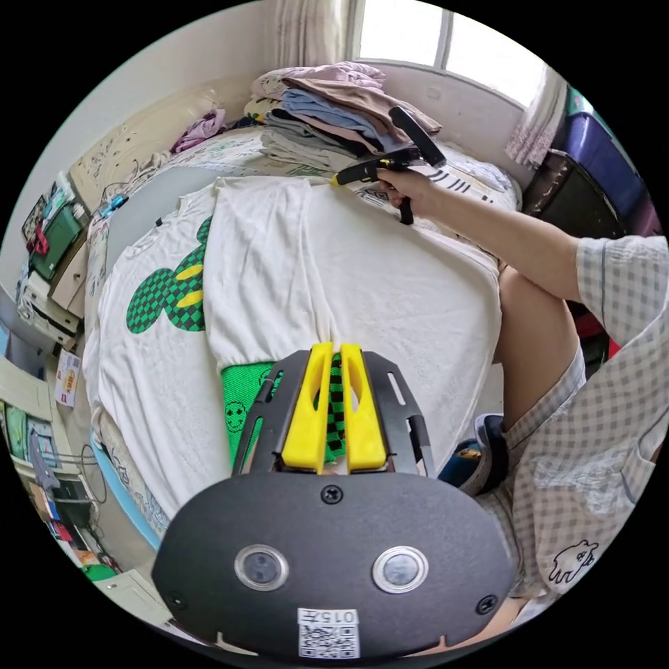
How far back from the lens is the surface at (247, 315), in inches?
9.4in.
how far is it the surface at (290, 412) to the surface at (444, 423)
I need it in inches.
8.7in.
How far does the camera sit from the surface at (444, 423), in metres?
0.213m.
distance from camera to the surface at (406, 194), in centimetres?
28.0cm.
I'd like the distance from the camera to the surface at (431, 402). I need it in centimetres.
21.9cm.
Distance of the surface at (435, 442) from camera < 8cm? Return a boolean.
False
